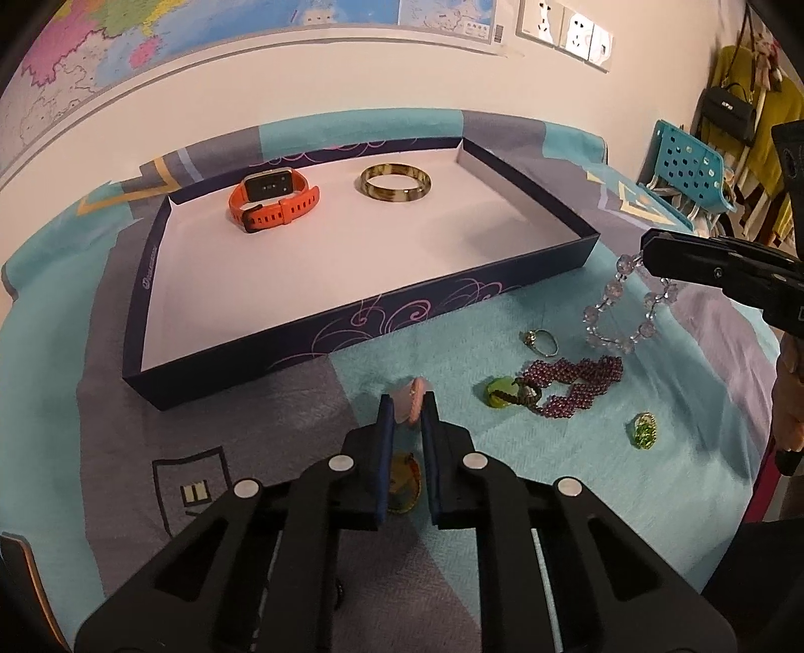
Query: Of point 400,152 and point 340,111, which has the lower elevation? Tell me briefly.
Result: It's point 400,152.
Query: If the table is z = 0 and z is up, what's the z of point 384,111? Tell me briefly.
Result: Its height is 1.5 inches.
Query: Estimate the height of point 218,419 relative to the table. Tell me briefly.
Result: It's 0.0 inches up.
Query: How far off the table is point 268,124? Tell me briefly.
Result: Its height is 1.7 inches.
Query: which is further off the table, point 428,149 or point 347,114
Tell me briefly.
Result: It's point 347,114.
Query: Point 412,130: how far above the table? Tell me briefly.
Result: It's 0.6 inches up.
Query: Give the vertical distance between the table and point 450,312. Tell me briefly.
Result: It's 0.0 inches up.
